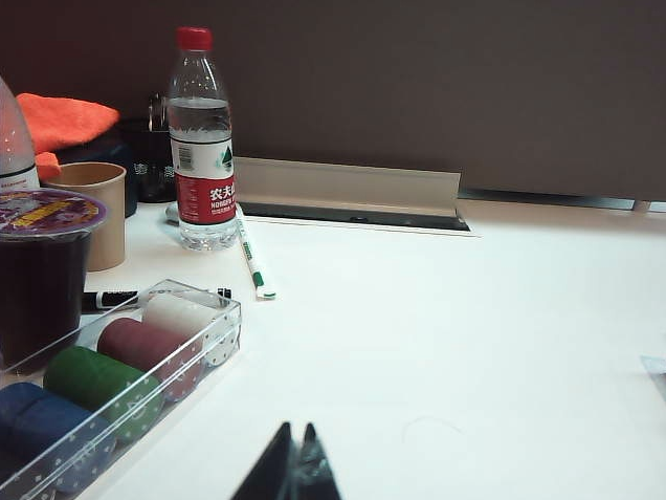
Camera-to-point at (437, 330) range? ~42.4 cm
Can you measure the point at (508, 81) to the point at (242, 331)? ~52.0 cm
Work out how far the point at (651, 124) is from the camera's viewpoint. ~68.9 cm
